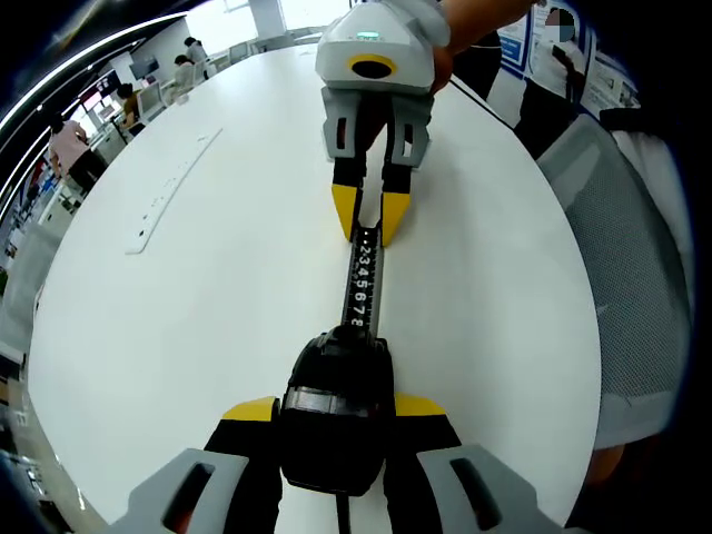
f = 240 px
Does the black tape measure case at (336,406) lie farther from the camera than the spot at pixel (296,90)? no
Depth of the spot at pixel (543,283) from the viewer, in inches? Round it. 7
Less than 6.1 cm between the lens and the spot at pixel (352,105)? no
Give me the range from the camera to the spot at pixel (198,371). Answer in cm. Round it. 17
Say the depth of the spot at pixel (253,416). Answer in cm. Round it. 8
